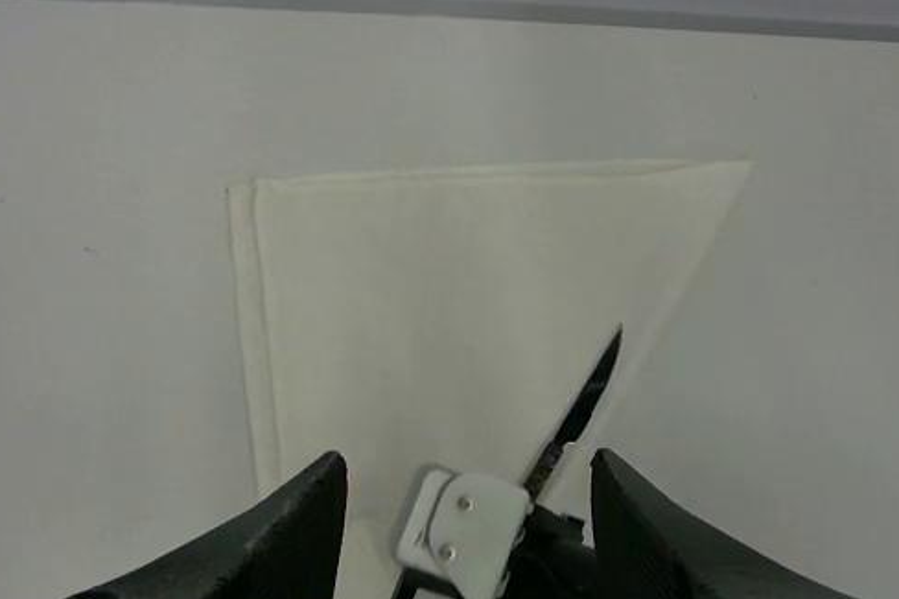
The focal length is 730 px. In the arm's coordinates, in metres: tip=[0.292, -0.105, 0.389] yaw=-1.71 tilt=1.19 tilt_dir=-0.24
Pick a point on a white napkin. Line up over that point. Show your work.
White napkin: at (431, 312)
Where the gripper would land: (331, 509)
Error right in the picture ~ 0.070 m
Error up in the picture ~ 0.148 m
Picture right, in the arm's axes = (cos(yaw), sin(yaw)) = (cos(-1.71), sin(-1.71)) = (-0.139, -0.990)
Picture up, in the arm's axes = (-sin(yaw), cos(yaw)) = (0.990, -0.139)
Move = error right * picture right + error up * picture up = 0.070 * (-0.139, -0.990) + 0.148 * (0.990, -0.139) = (0.137, -0.090) m
New position = tip + move = (0.292, -0.105) + (0.137, -0.090) = (0.429, -0.195) m
Length of the move = sqrt(0.137**2 + (-0.090)**2) = 0.164 m
Lined up before moving (within 0.02 m)? 0.164 >= 0.02, so no
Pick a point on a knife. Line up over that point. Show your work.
Knife: at (583, 408)
Where the gripper would land: (331, 509)
Error right in the picture ~ 0.191 m
Error up in the picture ~ 0.077 m
Picture right, in the arm's axes = (cos(yaw), sin(yaw)) = (cos(-1.71), sin(-1.71)) = (-0.139, -0.990)
Picture up, in the arm's axes = (-sin(yaw), cos(yaw)) = (0.990, -0.139)
Move = error right * picture right + error up * picture up = 0.191 * (-0.139, -0.990) + 0.077 * (0.990, -0.139) = (0.050, -0.200) m
New position = tip + move = (0.292, -0.105) + (0.050, -0.200) = (0.342, -0.305) m
Length of the move = sqrt(0.050**2 + (-0.200)**2) = 0.206 m
Lined up before moving (within 0.02 m)? 0.206 >= 0.02, so no
